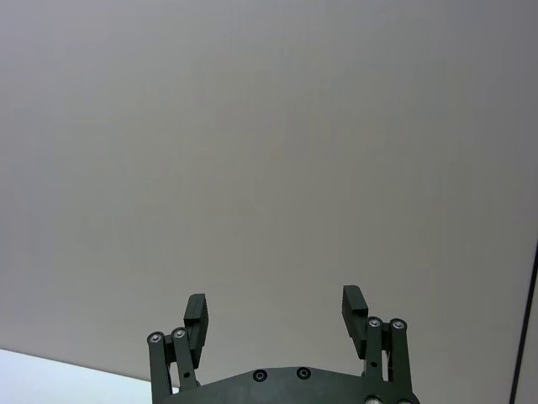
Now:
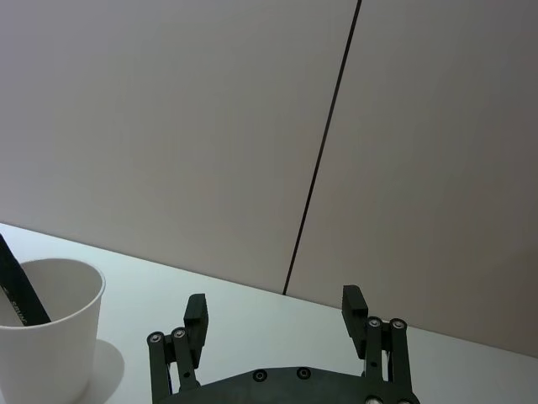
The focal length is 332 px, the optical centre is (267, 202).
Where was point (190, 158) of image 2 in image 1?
[339, 277]
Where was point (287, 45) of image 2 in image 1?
[470, 113]
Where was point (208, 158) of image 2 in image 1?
[366, 275]
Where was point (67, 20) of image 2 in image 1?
[176, 138]
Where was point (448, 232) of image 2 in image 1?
out of view
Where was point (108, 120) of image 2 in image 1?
[228, 243]
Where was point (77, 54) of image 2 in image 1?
[188, 173]
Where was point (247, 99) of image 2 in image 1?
[417, 192]
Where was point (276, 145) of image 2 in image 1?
[467, 246]
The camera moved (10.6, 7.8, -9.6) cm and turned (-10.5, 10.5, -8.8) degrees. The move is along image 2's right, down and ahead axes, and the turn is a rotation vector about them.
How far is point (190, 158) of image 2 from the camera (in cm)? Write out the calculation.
In image 1: (339, 277)
Lens distortion: small
Without the rotation = (339, 277) rotated by (10.5, -10.5, 8.8) degrees = (269, 219)
Shift in x = 269 - 190 = 79 px
Pixels from centre = 269 - 267 = 2 px
Depth = (focal length × move right - pixels from centre × move ahead) / shift = (332 × 10.6 - 2 × (-9.6)) / 79 = (3519.2 - (-19.2)) / 79 = 3538.4 / 79 = 44.8 cm
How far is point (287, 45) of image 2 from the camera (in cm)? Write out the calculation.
In image 1: (470, 113)
Lens distortion: small
Without the rotation = (470, 113) rotated by (10.5, -10.5, 8.8) degrees = (418, 83)
Shift in x = 418 - 287 = 131 px
Pixels from centre = 418 - 267 = 151 px
Depth = (focal length × move right - pixels from centre × move ahead) / shift = (332 × 10.6 - 151 × (-9.6)) / 131 = (3519.2 - (-1449.6)) / 131 = 4968.8 / 131 = 37.9 cm
